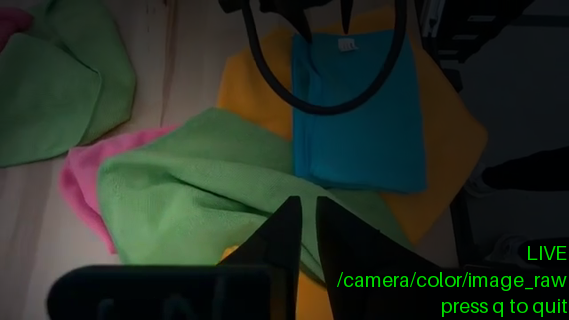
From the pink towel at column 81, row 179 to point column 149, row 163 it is 3 in.
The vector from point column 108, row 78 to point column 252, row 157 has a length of 7 in.
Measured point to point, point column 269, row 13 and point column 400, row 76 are 8 in apart.
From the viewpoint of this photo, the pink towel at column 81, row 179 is 11 in away.
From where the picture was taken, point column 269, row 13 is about 15 in away.
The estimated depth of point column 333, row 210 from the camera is 4 in.
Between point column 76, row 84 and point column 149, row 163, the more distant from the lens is point column 76, row 84.
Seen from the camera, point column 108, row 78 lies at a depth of 13 in.
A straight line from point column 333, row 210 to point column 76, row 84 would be 14 in long.
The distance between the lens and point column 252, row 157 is 12 in.
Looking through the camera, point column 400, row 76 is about 13 in away.
